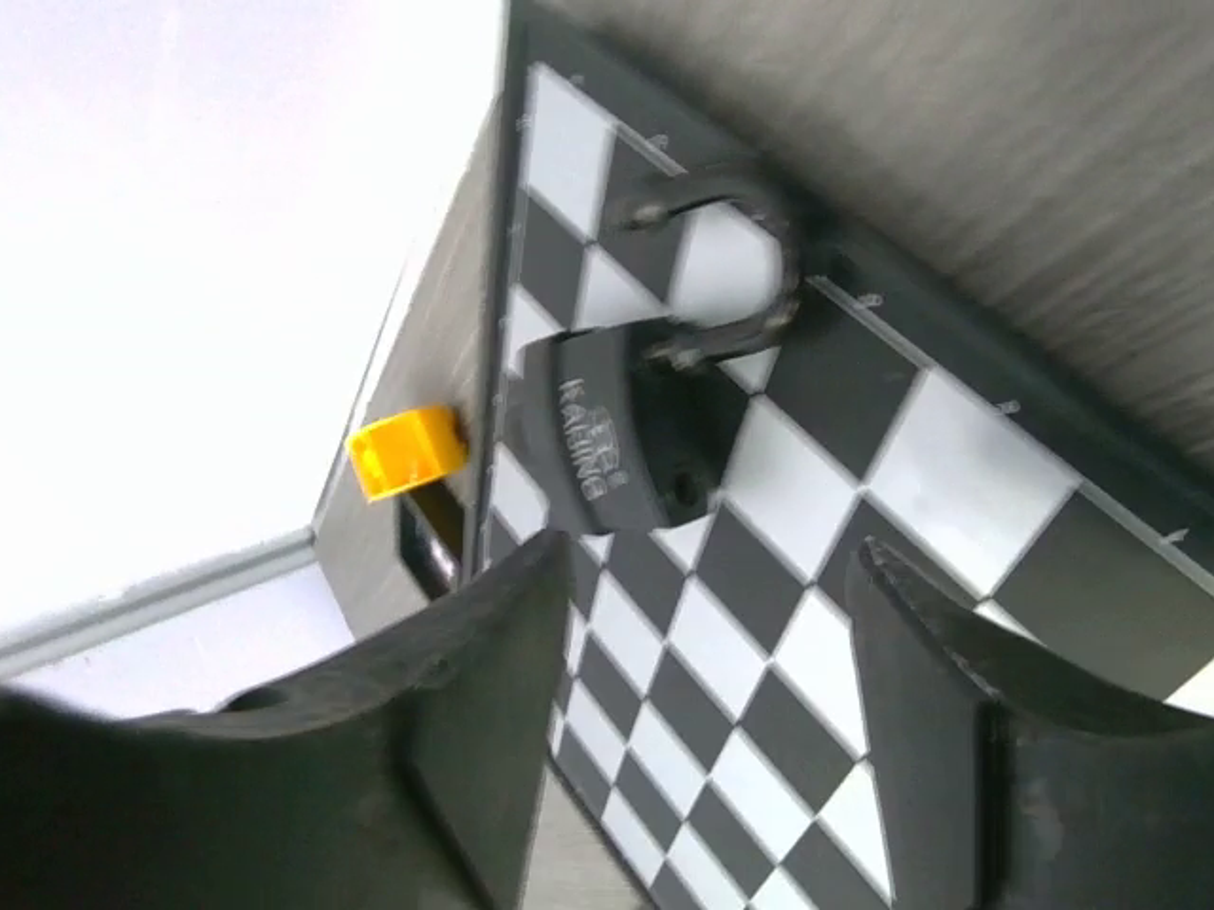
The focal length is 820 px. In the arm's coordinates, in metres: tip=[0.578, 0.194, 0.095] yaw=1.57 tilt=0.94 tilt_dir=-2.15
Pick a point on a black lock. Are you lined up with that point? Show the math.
Black lock: pixel (611, 427)
Where the gripper would land if it went straight down: (888, 470)
Offset right in the image ≈ -0.064 m
Offset up in the image ≈ -0.002 m
Image right, in the arm's axes = (cos(yaw), sin(yaw)) = (cos(1.57), sin(1.57)) = (0.001, 1.000)
Image up, in the arm's axes = (-sin(yaw), cos(yaw)) = (-1.000, 0.001)
Move = offset right · image right + offset up · image up = -0.064 · (0.001, 1.000) + (-0.002) · (-1.000, 0.001) = (0.002, -0.064) m
New position = tip + move = (0.578, 0.194) + (0.002, -0.064) = (0.580, 0.130) m
Length of the move = √(0.002² + (-0.064)²) = 0.064 m
Lined up (within 0.02 m)? 0.064 ≥ 0.02, so no
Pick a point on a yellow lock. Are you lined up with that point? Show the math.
Yellow lock: pixel (404, 450)
Where the gripper would land if it went straight down: (888, 470)
Offset right in the image ≈ -0.247 m
Offset up in the image ≈ -0.073 m (as if seen from straight overhead; perspective puts the point's pixel above the landing spot)
Image right, in the arm's axes = (cos(yaw), sin(yaw)) = (cos(1.57), sin(1.57)) = (0.001, 1.000)
Image up, in the arm's axes = (-sin(yaw), cos(yaw)) = (-1.000, 0.001)
Move = offset right · image right + offset up · image up = -0.247 · (0.001, 1.000) + (-0.073) · (-1.000, 0.001) = (0.073, -0.247) m
New position = tip + move = (0.578, 0.194) + (0.073, -0.247) = (0.651, -0.053) m
Length of the move = √(0.073² + (-0.247)²) = 0.258 m
Lined up (within 0.02 m)? 0.258 ≥ 0.02, so no
